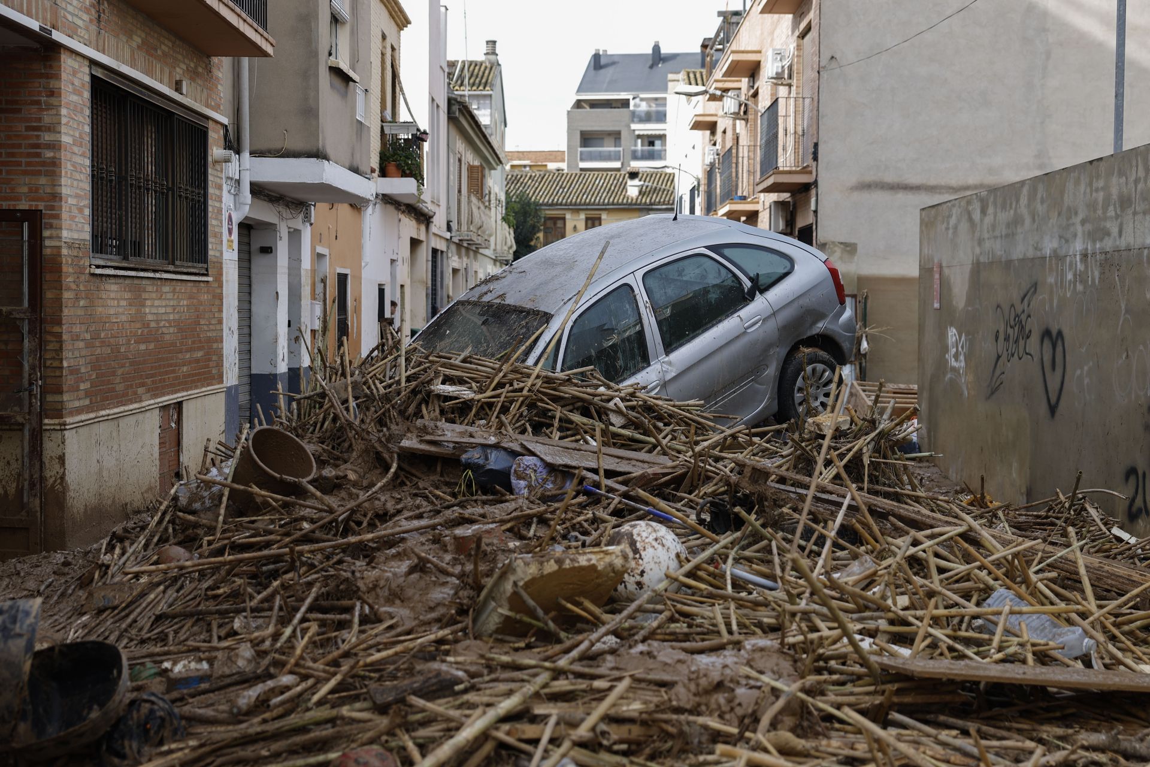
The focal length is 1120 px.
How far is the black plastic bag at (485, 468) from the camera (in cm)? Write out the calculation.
Endpoints: (460, 457), (518, 457)
True size: about 33.1 cm
Size in pixels = 518 - 460 = 58 px
Depth = focal length * true size / size in pixels = 1120 * 33.1 / 58 = 639.2 cm
